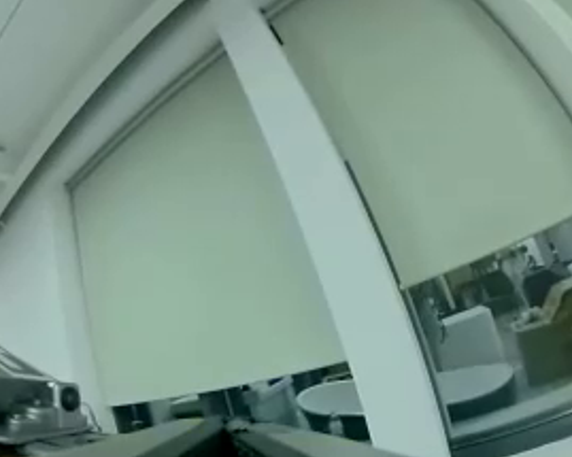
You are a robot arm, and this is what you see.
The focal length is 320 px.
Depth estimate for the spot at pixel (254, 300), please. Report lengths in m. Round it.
1.24
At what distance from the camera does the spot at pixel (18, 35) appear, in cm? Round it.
129
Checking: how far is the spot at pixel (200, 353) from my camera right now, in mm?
1303
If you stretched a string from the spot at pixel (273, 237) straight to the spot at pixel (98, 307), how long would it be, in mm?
1201
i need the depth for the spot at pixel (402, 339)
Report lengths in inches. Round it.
35
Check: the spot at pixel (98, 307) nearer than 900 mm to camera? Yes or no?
no
